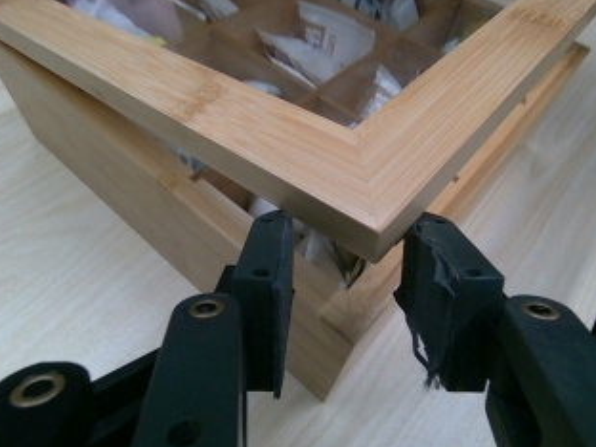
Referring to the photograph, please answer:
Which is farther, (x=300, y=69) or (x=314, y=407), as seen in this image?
(x=300, y=69)

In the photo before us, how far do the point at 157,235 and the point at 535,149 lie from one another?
254mm

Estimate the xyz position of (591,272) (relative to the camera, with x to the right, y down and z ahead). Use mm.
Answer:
(166, 28, 226)

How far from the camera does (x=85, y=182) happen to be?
237 mm

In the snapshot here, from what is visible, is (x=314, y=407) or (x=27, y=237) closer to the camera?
(x=314, y=407)

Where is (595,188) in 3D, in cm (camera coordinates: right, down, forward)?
(19.7, -2.3, 26.5)

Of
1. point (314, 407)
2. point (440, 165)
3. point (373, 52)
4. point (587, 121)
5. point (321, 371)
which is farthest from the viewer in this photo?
point (587, 121)

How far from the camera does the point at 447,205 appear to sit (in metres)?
0.149

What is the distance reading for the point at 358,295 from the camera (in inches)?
5.07

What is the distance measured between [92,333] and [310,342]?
0.109 meters

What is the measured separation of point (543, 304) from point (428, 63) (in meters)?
0.175

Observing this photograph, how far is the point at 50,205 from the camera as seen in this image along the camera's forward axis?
9.07 inches

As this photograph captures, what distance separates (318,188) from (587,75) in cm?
37.4

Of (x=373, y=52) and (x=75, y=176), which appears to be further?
(x=75, y=176)

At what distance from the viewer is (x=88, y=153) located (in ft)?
0.635

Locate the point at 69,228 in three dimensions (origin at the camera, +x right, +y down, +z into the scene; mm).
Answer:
(-120, 3, 223)

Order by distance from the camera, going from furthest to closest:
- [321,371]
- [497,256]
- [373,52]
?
[497,256]
[373,52]
[321,371]

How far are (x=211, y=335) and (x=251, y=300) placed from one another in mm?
12

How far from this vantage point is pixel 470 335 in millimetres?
73

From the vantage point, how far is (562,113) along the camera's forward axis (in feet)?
1.014

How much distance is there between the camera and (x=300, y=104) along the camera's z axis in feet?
0.586

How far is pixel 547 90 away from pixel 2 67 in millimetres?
269

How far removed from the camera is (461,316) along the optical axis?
72 mm
